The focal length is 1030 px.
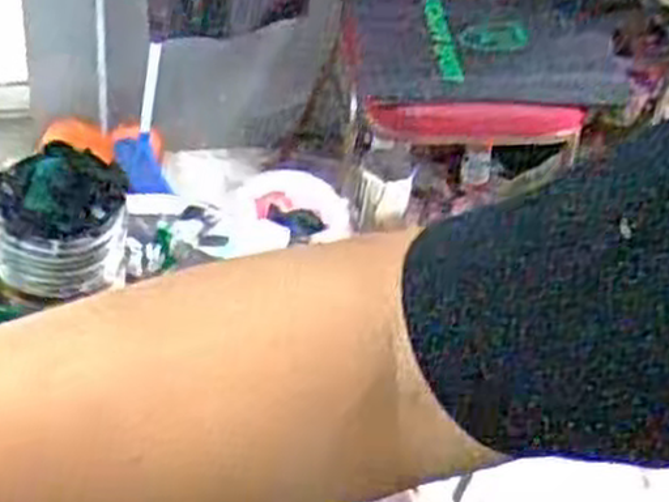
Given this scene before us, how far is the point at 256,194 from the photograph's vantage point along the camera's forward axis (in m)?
0.975

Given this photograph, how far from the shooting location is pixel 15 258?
73.8 cm

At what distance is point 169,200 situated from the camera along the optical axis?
971 millimetres

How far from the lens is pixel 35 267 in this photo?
2.451ft

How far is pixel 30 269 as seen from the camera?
2.449 feet

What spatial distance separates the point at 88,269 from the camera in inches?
30.04

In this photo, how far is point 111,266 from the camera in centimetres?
77.5

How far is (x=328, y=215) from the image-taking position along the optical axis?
101.4cm
